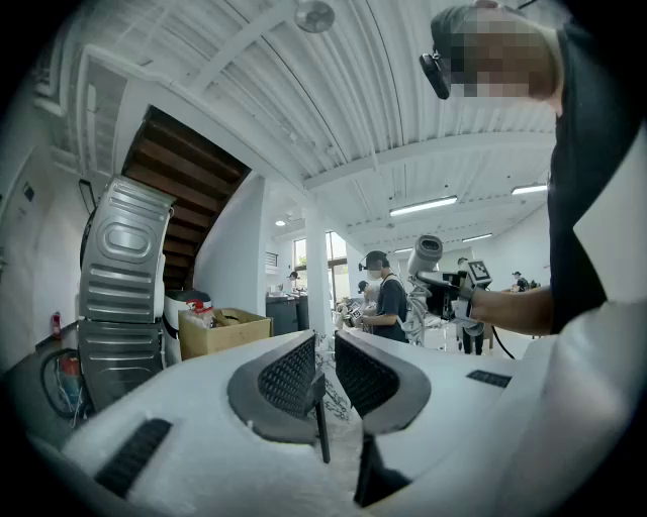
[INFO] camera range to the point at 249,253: 147.4 centimetres
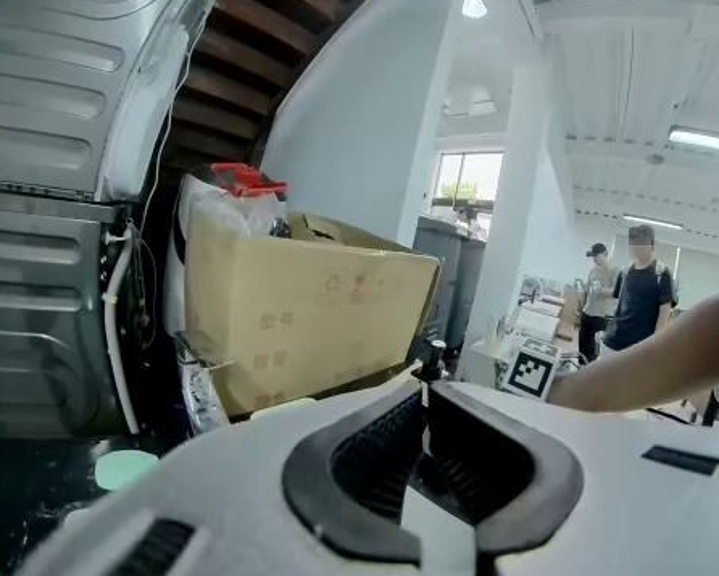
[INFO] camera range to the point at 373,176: 92.1 centimetres
